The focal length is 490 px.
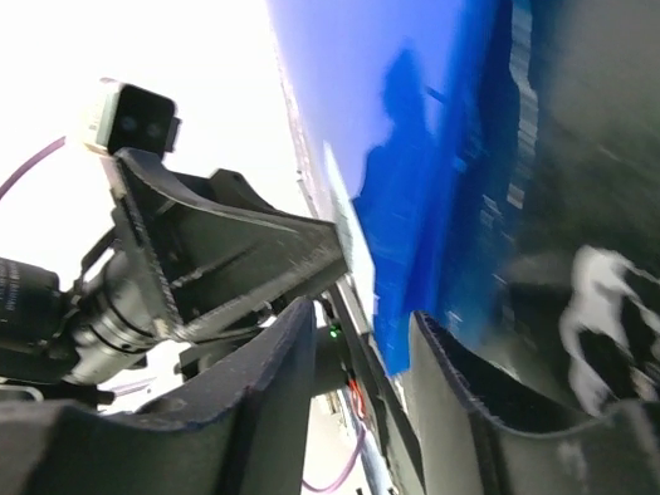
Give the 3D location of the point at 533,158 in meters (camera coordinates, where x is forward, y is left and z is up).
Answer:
(0.091, -0.039, 0.017)

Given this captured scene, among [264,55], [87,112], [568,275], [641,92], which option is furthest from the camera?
[264,55]

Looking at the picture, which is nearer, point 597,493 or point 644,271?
point 597,493

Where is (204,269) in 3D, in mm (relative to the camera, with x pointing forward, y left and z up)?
(231, 58, -10)

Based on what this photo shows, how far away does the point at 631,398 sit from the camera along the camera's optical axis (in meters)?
0.078

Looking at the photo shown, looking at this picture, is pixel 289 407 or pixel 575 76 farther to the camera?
pixel 289 407

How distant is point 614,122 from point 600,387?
48 mm

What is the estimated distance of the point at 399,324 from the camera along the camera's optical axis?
179 mm

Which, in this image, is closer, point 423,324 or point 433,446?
point 433,446

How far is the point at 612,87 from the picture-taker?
0.066m

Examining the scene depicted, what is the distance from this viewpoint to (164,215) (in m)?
0.242

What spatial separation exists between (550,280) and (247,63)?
1.887ft

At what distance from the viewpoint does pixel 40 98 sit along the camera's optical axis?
1.927 ft

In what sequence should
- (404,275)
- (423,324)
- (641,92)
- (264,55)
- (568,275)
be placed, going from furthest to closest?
(264,55)
(404,275)
(423,324)
(568,275)
(641,92)

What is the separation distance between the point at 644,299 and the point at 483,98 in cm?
5.5

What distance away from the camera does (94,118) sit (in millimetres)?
285

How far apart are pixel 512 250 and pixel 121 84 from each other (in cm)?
25.0

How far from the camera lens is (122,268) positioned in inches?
10.70

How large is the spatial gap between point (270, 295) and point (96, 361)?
0.465ft

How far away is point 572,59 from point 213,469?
0.075 m

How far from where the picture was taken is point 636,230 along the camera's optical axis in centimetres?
6.8

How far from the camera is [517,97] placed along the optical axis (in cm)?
9.1

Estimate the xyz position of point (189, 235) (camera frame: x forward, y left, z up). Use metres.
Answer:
(0.237, 0.066, 0.006)
